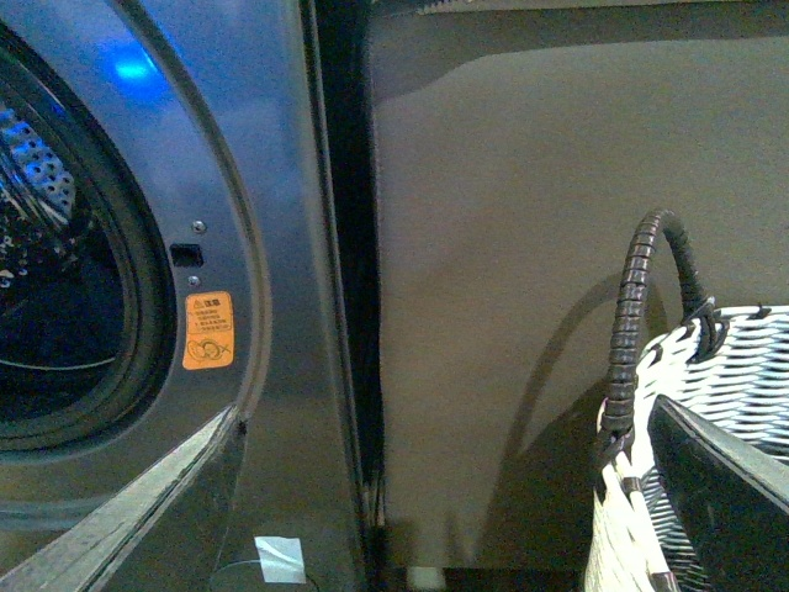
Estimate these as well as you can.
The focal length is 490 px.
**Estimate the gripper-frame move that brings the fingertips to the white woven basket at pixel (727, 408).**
right 8.9 inches, down 6.6 inches, forward 7.3 inches

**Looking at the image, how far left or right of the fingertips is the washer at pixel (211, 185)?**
left 4.4 inches

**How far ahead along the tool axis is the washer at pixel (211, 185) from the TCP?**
about 7.7 inches

